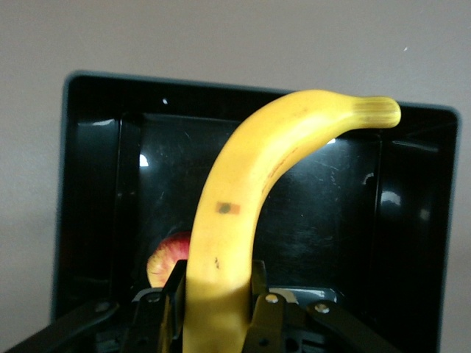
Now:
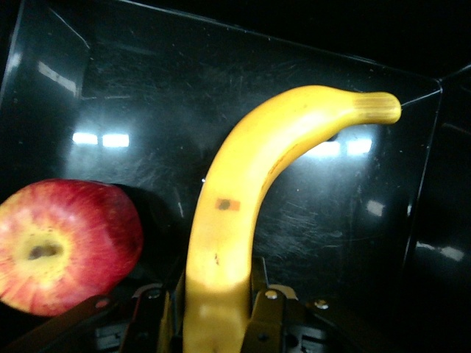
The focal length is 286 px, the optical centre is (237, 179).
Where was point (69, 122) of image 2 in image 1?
[160, 195]
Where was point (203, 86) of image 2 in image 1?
hidden
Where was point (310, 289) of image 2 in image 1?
[319, 271]
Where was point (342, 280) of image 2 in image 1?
[337, 263]
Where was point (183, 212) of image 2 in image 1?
hidden
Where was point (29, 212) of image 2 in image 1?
[173, 257]
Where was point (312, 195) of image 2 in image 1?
[312, 215]
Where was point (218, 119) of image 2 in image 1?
hidden
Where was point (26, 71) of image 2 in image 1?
[129, 168]
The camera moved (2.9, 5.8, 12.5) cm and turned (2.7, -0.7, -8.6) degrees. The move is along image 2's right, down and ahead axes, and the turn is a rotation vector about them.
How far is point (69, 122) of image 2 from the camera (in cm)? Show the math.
Match in image 1: (160, 195)
Lens distortion: small
Without the rotation = (160, 195) rotated by (-2.7, 0.7, 8.6) degrees = (161, 197)
Parallax in x = 161 - 69 = 92 px
Pixels from centre = 161 - 237 = -76 px
Depth = (focal length * move right - pixels from centre * move ahead) / parallax = (286 * 2.9 - (-76) * 12.5) / 92 = (829.4 - (-950)) / 92 = 1779.4 / 92 = 19.3 cm
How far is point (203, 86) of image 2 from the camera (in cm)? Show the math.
Match in image 1: hidden, so can't triangulate
Estimated depth: about 19.5 cm
